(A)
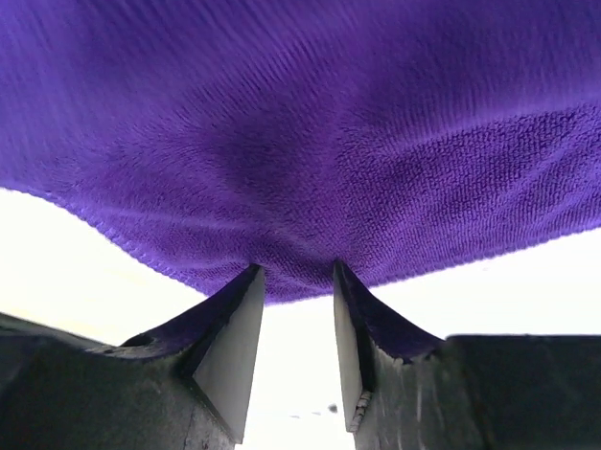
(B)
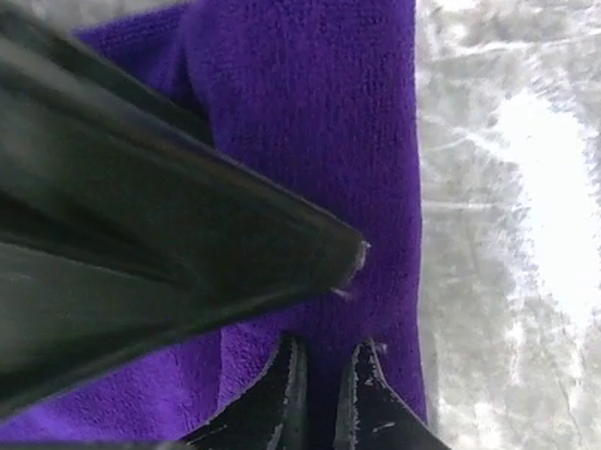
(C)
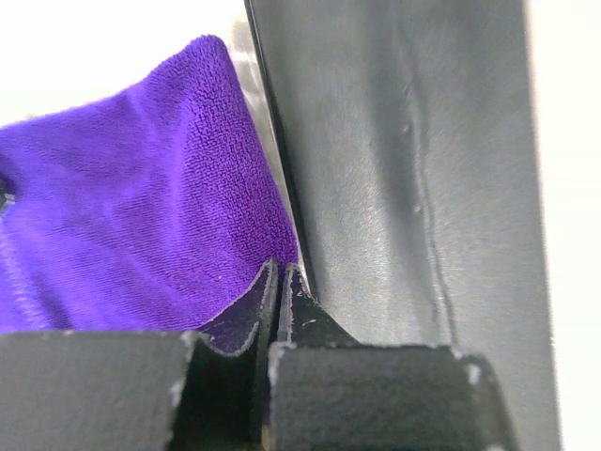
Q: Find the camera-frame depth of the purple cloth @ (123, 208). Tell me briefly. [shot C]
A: Depth: 176 mm.
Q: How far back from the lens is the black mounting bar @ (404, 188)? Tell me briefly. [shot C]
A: 180 mm, roughly.
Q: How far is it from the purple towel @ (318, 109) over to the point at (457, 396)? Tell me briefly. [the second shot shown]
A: Close to 103 mm.
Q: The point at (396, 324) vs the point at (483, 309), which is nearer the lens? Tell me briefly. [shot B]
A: That would be the point at (396, 324).
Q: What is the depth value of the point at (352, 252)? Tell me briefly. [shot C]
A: Roughly 191 mm.
